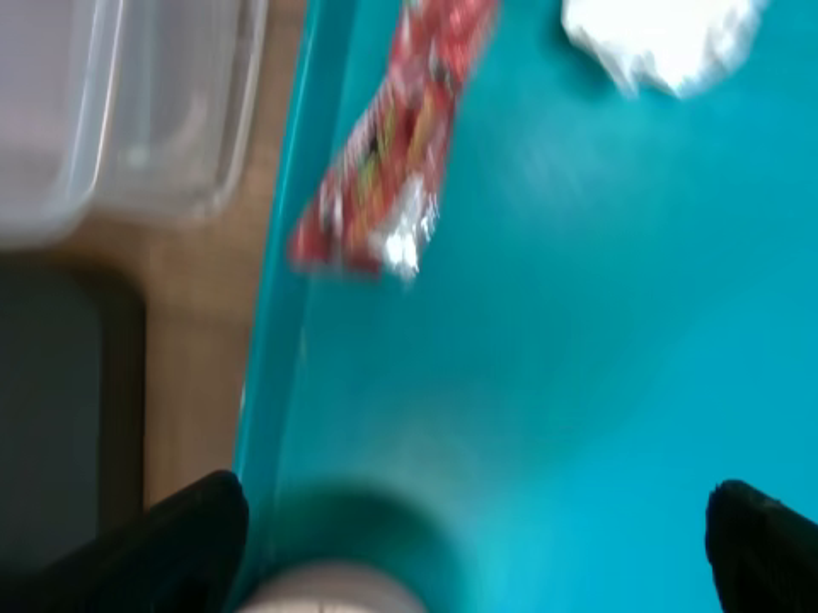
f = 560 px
1. If a plan requires the white tissue to be right of the gripper in the camera view, is that requirement met?
Yes.
2. If the column index for the white tissue were accidentally copied from the red wrapper, would it be too large or too small, with columns numbered left to right?
Too small.
